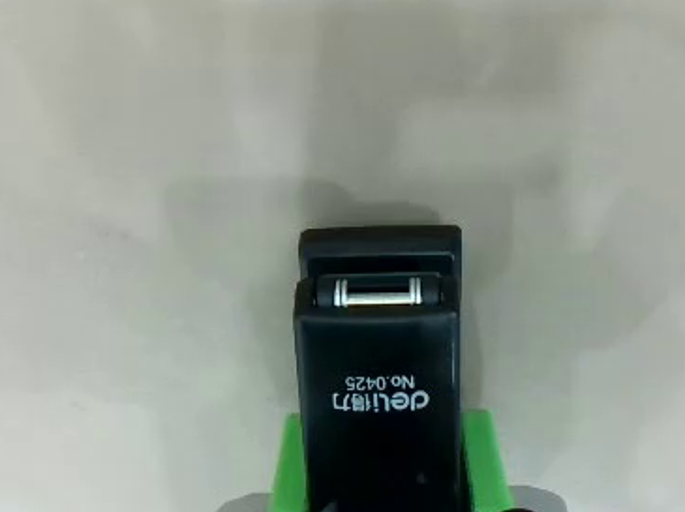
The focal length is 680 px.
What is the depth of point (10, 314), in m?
0.16
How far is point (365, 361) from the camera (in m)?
0.11
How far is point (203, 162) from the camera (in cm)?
13.7
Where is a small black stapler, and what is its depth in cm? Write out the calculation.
Position in the image: (380, 417)
Edges: (303, 454), (464, 449)
Apparent size = √((464 − 303)² + (454 − 449)²) = 161 px
True size ≈ 2.8 cm
Distance = focal length × true size ÷ apparent size = 680 × 2.8 ÷ 161 = 11.8 cm
